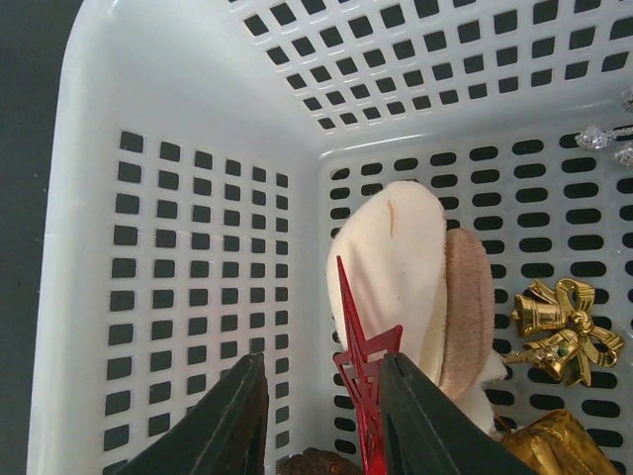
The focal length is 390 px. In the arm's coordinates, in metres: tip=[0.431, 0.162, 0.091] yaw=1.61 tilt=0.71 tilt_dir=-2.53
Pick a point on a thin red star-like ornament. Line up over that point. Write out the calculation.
Thin red star-like ornament: at (359, 363)
Where the gripper would land: (368, 353)
Error right in the image: about -0.005 m
Error up in the image: about -0.005 m
Image right, in the arm's axes = (cos(yaw), sin(yaw)) = (cos(1.61), sin(1.61)) = (-0.039, 0.999)
Image up, in the arm's axes = (-sin(yaw), cos(yaw)) = (-0.999, -0.039)
Move = error right * image right + error up * image up = -0.005 * (-0.039, 0.999) + (-0.005) * (-0.999, -0.039) = (0.005, -0.005) m
Goal = tip + move = (0.431, 0.162) + (0.005, -0.005) = (0.436, 0.157) m
Distance to move = sqrt(0.005^2 + (-0.005)^2) = 0.007 m
Lined up before the move (within 0.02 m)? 0.007 < 0.02, so yes
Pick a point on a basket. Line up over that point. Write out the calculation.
Basket: at (225, 131)
Where the gripper would land: (368, 353)
Error right in the image: about -0.053 m
Error up in the image: about 0.082 m
Image right, in the arm's axes = (cos(yaw), sin(yaw)) = (cos(1.61), sin(1.61)) = (-0.039, 0.999)
Image up, in the arm's axes = (-sin(yaw), cos(yaw)) = (-0.999, -0.039)
Move = error right * image right + error up * image up = -0.053 * (-0.039, 0.999) + 0.082 * (-0.999, -0.039) = (-0.080, -0.056) m
Goal = tip + move = (0.431, 0.162) + (-0.080, -0.056) = (0.351, 0.106) m
Distance to move = sqrt((-0.080)^2 + (-0.056)^2) = 0.098 m
Lined up before the move (within 0.02 m)? 0.098 >= 0.02, so no
